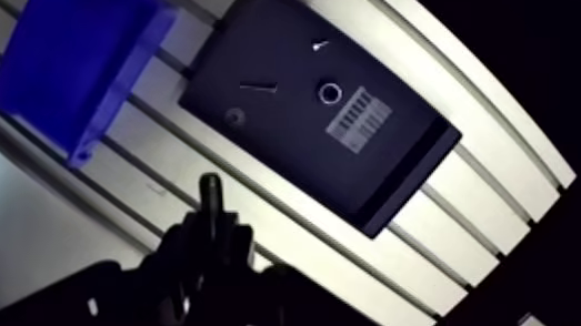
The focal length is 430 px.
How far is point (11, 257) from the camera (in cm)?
41.7
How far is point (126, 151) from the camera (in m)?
0.388
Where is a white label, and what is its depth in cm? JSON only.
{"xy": [353, 126], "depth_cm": 36.5}
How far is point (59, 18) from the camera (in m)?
0.319
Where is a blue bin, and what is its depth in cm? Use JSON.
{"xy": [94, 23], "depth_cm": 33.5}
